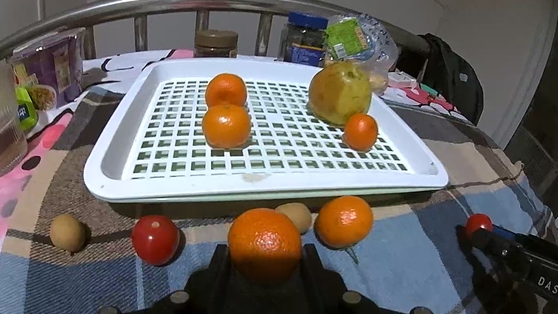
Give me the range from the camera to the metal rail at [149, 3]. I'd say 36.1 cm.
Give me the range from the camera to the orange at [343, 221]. I'd say 14.3 cm.
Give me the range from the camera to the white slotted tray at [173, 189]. I'd say 13.2 cm.
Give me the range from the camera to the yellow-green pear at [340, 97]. I'd say 22.5 cm.
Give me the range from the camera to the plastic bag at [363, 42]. I'd say 35.0 cm.
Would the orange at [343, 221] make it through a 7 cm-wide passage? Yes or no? Yes.
